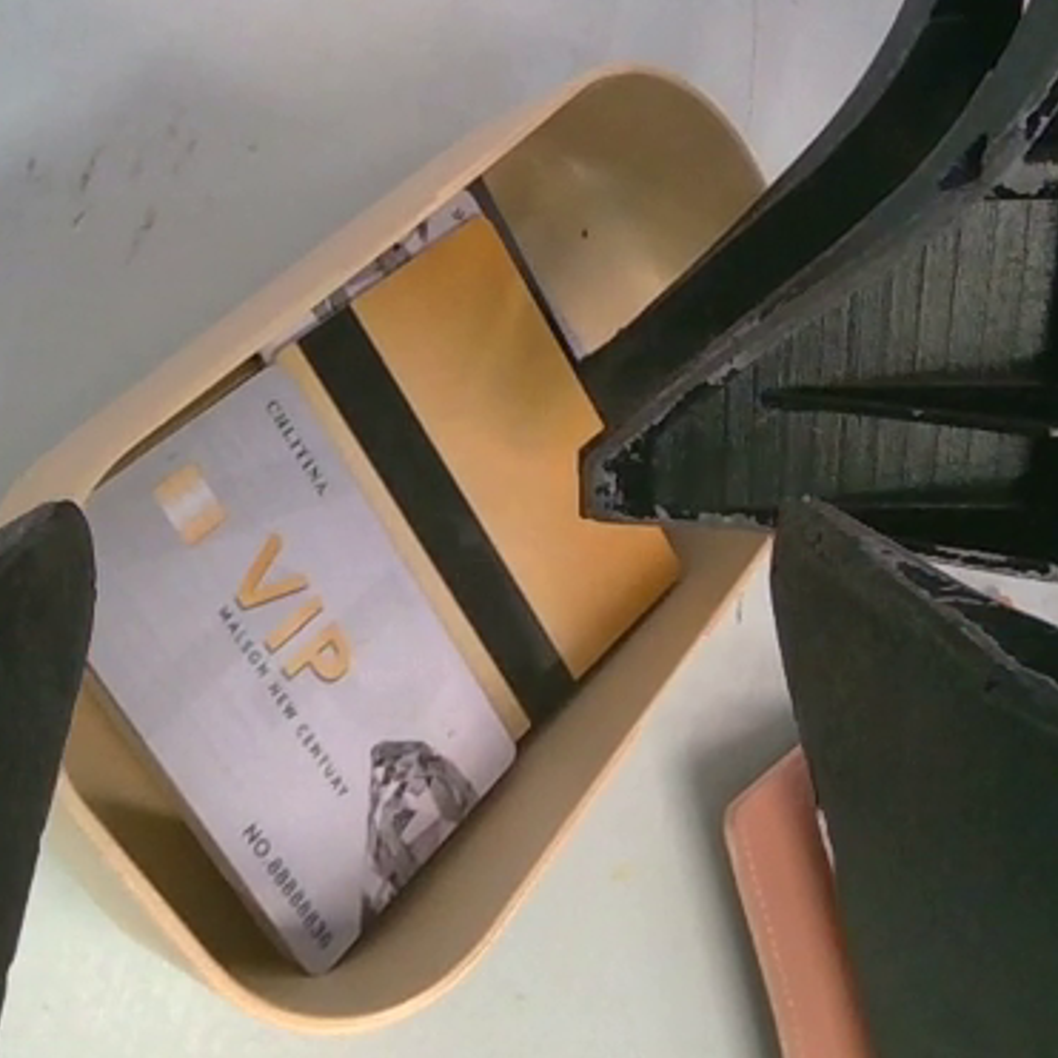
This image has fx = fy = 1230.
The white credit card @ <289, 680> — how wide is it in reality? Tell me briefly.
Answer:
Around 5.4cm, I'd say.
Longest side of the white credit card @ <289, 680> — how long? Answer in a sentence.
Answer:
It's about 8.5cm long.
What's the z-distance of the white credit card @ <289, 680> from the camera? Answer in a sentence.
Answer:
I'd say 19.9cm.
